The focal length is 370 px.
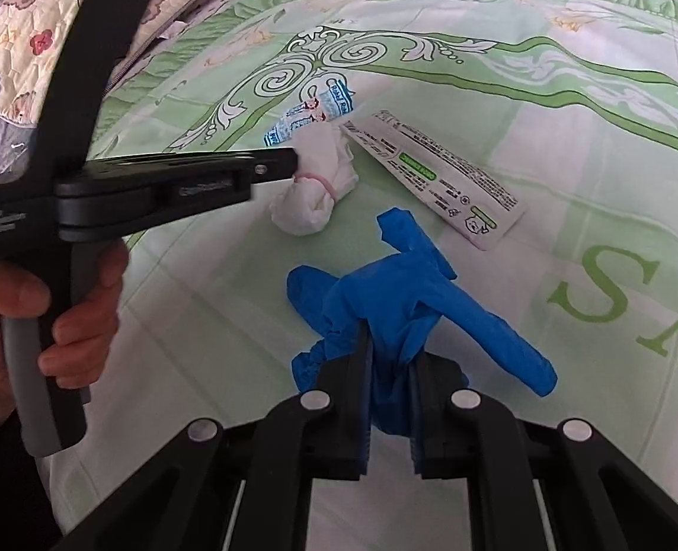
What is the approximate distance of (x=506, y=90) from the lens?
240 mm

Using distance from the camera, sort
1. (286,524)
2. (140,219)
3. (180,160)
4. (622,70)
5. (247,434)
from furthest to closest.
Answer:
(622,70) → (180,160) → (140,219) → (247,434) → (286,524)

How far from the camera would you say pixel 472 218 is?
19.4 centimetres

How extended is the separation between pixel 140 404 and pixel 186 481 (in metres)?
0.188

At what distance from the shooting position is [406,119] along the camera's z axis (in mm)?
259

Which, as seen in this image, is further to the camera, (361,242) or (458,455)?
(361,242)

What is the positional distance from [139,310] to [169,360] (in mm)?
57

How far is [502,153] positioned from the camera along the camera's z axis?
211 millimetres

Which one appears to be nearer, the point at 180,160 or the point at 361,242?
the point at 180,160

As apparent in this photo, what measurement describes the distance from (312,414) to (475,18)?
431 mm

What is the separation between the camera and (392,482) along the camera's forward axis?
0.470 ft

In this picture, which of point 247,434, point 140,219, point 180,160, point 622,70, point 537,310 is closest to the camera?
point 247,434

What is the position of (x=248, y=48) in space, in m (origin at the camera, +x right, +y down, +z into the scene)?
(-0.143, -0.322, 0.445)

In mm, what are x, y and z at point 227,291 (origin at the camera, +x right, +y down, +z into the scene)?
(-73, 11, 231)

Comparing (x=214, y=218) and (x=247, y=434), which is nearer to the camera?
(x=247, y=434)

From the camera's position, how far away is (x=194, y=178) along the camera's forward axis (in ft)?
0.384

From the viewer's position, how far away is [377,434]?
0.157 m

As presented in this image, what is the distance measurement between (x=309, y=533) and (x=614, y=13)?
0.555 metres

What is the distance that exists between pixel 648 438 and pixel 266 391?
19.1 cm

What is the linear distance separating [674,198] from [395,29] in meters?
0.348

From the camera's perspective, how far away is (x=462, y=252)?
18.7cm

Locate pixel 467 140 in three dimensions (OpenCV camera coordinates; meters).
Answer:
(0.087, -0.093, 0.228)

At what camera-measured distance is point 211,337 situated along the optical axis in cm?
21.7
